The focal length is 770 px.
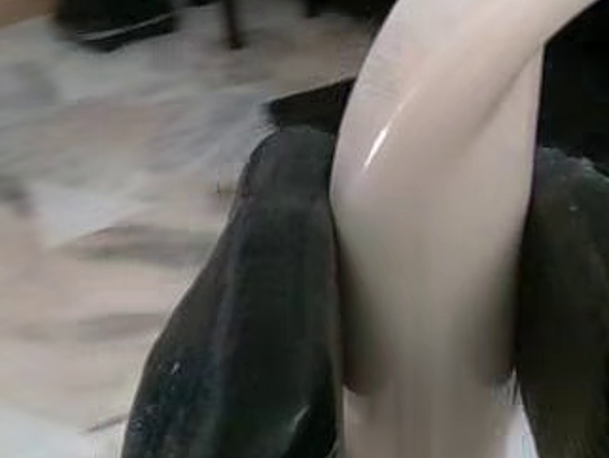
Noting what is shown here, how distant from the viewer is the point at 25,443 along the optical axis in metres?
1.005

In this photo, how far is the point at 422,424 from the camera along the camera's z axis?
0.286ft

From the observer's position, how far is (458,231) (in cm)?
7.0

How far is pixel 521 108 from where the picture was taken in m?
0.067

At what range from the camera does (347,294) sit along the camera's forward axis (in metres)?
0.078

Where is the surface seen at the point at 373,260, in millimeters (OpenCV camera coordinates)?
(7, 3, 73)

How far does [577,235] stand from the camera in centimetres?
6.6

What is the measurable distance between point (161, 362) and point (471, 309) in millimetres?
30

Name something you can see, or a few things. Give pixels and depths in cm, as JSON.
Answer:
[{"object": "dustpan handle", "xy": [454, 195], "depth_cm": 6.8}]

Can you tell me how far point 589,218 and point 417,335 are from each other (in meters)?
0.021

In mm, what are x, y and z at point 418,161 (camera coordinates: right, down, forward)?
(10, -6, 66)

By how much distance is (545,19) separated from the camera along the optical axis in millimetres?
59

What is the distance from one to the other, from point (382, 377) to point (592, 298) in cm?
2.8

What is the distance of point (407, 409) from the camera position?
0.282 ft
